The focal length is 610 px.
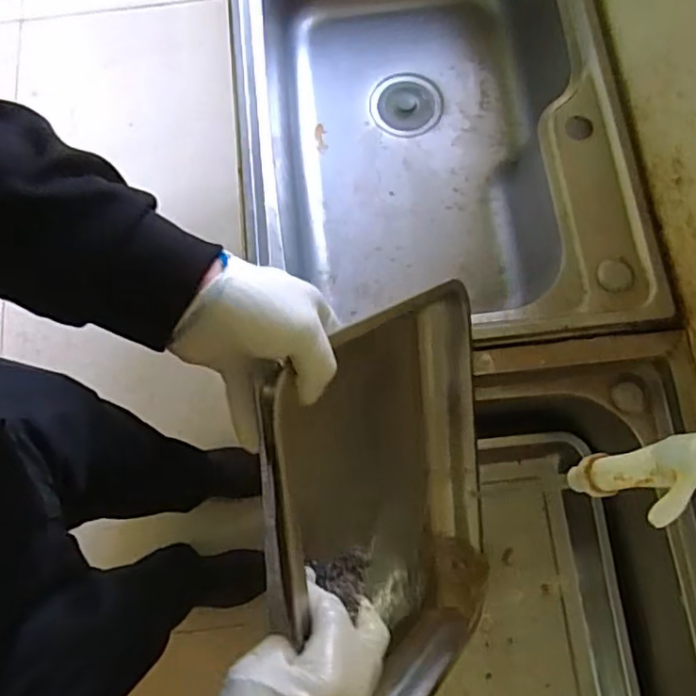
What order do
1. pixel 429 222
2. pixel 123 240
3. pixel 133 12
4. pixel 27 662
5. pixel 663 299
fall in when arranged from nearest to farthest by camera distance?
pixel 123 240, pixel 27 662, pixel 663 299, pixel 429 222, pixel 133 12

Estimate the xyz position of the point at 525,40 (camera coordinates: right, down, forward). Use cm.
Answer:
(27.8, -48.2, 92.9)

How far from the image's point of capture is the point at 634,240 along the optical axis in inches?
25.02

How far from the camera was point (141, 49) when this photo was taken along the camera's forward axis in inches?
67.57

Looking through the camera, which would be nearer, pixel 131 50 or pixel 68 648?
pixel 68 648

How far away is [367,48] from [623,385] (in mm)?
638

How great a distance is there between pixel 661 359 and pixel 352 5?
69.6cm

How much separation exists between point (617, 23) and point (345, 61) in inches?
15.44

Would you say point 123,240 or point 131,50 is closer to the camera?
point 123,240

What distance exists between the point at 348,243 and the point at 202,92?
1.160 meters

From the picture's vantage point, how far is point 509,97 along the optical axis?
2.924 feet

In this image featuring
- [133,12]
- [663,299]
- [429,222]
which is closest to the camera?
[663,299]

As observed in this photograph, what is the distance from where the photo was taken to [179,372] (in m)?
1.336

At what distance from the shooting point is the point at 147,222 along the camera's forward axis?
345mm

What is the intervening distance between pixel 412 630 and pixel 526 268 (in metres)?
0.464

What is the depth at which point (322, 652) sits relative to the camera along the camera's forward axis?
398 mm

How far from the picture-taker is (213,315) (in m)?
0.351

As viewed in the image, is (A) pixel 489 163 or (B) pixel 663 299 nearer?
(B) pixel 663 299

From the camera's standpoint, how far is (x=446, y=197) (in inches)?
34.36

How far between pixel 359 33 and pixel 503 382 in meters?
0.613

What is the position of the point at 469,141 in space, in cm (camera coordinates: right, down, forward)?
(18.3, -31.0, 89.8)

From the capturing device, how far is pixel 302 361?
37.4 centimetres

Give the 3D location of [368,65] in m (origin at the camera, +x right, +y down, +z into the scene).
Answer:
(0.033, -0.438, 0.928)
